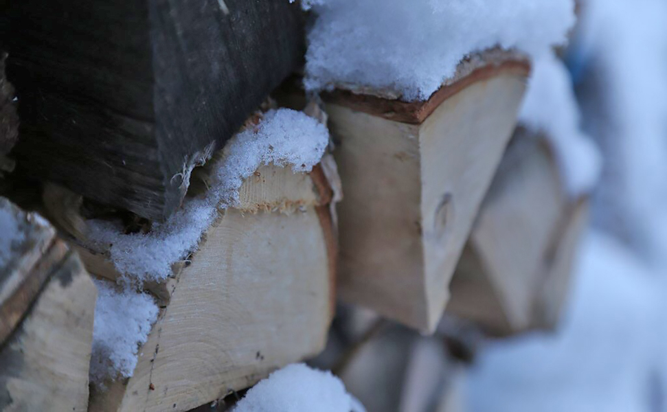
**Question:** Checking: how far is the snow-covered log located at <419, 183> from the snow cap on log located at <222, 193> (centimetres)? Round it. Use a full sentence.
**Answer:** The distance separating the snow-covered log located at <419, 183> and the snow cap on log located at <222, 193> is roughly 11 centimetres.

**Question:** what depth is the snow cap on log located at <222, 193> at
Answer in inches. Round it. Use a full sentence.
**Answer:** The snow cap on log located at <222, 193> has a depth from the camera of 16 inches.

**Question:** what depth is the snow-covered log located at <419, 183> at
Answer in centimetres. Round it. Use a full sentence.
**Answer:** The z-distance from the camera to the snow-covered log located at <419, 183> is 45 centimetres.

